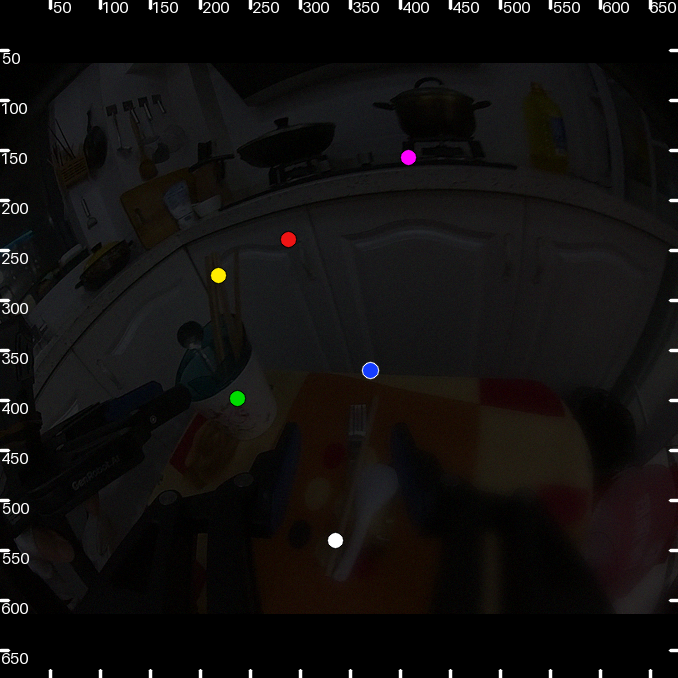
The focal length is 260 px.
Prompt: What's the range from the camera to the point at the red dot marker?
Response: 55.2 centimeters

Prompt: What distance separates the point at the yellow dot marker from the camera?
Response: 30.1 centimeters

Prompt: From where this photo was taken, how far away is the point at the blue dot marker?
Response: 81.1 centimeters

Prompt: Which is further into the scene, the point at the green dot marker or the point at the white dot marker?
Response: The point at the green dot marker

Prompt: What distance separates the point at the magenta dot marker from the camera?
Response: 54.7 centimeters

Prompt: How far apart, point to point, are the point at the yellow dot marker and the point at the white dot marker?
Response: 34.5 centimeters

